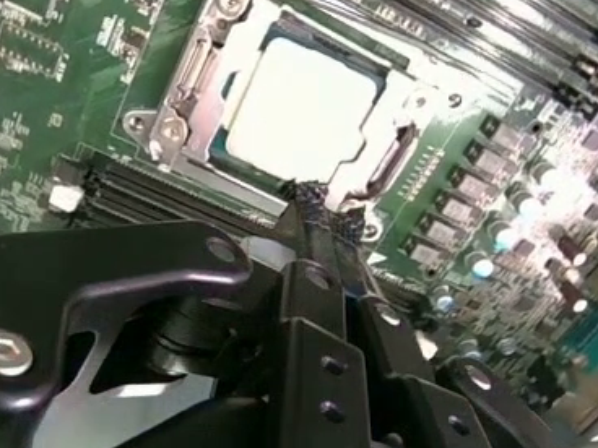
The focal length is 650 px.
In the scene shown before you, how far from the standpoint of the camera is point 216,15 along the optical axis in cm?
20.4

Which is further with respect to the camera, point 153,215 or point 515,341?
point 515,341

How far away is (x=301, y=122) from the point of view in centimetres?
21.8

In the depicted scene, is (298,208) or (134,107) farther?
(134,107)

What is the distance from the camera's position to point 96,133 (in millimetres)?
224

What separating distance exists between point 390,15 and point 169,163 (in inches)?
3.47

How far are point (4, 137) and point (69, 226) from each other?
0.126 feet

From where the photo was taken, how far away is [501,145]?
22.8cm

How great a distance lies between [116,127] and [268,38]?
0.061 metres

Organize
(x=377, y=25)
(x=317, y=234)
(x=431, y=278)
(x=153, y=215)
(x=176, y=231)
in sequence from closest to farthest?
(x=176, y=231) < (x=317, y=234) < (x=377, y=25) < (x=153, y=215) < (x=431, y=278)

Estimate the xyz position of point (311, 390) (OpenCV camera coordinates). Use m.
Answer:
(0.002, 0.022, 0.083)

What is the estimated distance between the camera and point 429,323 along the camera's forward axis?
0.251 meters

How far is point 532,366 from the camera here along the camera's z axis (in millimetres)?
281

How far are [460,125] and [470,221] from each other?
0.124 feet

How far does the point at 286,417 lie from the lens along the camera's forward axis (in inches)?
3.01

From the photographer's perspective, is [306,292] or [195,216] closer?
[306,292]

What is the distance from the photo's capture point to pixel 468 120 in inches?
9.07

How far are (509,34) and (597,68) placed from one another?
0.030m

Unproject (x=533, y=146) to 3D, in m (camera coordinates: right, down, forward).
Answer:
(0.083, -0.027, 0.236)

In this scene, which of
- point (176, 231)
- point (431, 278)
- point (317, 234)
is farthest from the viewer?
point (431, 278)

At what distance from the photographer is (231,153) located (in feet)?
0.729

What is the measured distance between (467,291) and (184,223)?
17.5 centimetres

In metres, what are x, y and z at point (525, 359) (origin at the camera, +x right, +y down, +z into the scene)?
(0.098, 0.059, 0.280)
